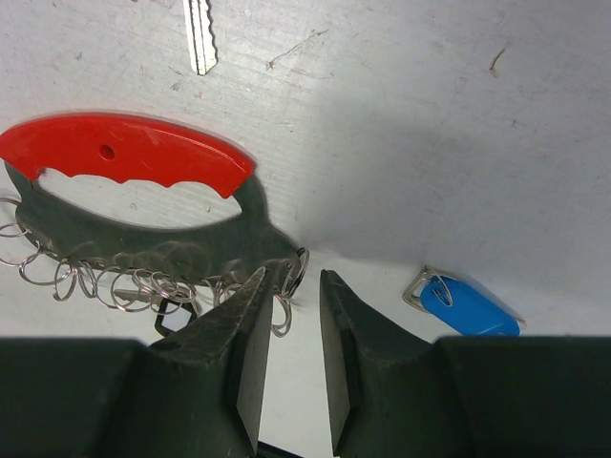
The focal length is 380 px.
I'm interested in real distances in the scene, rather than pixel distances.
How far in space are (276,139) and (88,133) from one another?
7.4 centimetres

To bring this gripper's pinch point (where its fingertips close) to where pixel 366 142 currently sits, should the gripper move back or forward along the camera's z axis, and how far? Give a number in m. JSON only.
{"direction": "back", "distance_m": 0.022}

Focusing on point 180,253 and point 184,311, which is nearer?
point 180,253

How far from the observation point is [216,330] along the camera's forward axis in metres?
0.08

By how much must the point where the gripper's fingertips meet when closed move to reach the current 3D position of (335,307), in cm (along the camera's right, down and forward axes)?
(1.1, 0.2, -5.0)

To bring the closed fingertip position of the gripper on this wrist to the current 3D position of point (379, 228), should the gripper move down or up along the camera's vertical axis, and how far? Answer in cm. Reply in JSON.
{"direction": "up", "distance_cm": 1.8}

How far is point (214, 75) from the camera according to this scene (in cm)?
12.5

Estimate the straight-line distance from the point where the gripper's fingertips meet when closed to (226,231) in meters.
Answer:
0.04

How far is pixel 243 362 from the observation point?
73 mm

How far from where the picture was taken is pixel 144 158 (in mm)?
146

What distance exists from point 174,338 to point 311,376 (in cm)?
17.0

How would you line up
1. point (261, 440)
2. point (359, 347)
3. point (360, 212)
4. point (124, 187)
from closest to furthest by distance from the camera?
point (359, 347)
point (360, 212)
point (124, 187)
point (261, 440)

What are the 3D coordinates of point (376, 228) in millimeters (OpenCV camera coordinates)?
(29, 0, 148)

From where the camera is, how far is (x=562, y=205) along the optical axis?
12.5cm

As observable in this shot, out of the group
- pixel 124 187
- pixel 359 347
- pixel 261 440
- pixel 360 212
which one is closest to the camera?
pixel 359 347

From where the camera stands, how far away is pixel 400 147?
0.412ft

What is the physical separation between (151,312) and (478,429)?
225mm

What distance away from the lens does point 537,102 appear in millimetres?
108

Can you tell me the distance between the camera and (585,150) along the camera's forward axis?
0.369ft

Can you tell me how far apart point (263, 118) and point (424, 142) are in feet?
0.18

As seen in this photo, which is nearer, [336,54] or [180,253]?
[336,54]

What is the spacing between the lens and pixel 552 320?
157 mm

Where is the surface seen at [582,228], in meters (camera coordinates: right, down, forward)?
(0.096, 0.000, 0.128)

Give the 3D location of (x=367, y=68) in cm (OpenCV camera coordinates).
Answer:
(1.9, -4.8, 11.3)

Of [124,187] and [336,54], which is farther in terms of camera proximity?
[124,187]

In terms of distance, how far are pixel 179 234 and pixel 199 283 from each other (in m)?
0.03

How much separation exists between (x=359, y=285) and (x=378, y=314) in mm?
76
